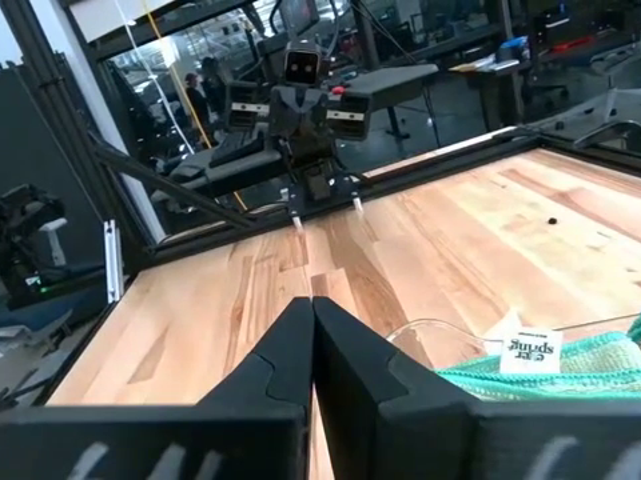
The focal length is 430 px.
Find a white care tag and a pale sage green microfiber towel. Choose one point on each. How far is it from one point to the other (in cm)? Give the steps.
White care tag: pixel (530, 344), depth ≈ 19.1 cm
Pale sage green microfiber towel: pixel (608, 371), depth ≈ 18.4 cm
Difference across the image ≈ 3.1 cm
Depth difference = 19.1 − 18.4 = 0.7 cm
Total distance = √(difference across the image² + depth difference²) = √(3.1² + 0.7²) = 3.2 cm
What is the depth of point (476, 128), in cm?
287.7
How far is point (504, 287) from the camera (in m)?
0.404
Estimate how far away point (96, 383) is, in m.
0.486
